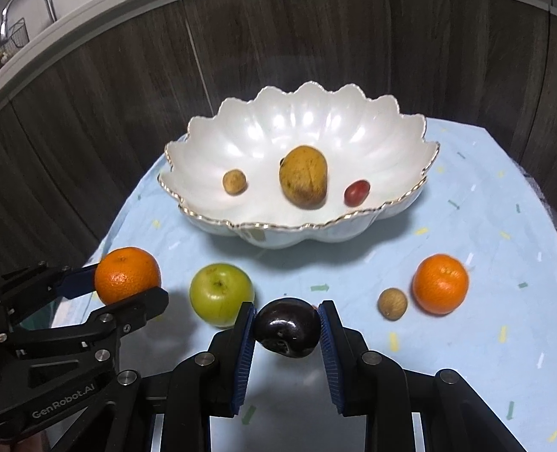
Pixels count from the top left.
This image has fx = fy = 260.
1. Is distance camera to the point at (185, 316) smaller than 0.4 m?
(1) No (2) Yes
(2) Yes
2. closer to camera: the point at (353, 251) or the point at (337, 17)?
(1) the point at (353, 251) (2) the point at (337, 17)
(1) the point at (353, 251)
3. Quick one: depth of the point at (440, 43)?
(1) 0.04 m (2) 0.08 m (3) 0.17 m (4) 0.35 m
(4) 0.35 m
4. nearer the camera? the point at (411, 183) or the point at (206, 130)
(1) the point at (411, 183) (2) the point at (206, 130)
(1) the point at (411, 183)
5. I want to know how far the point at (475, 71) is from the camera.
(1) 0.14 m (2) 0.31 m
(2) 0.31 m
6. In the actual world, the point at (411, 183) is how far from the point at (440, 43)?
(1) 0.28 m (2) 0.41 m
(2) 0.41 m
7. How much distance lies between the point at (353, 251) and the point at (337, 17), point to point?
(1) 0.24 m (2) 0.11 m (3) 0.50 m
(3) 0.50 m
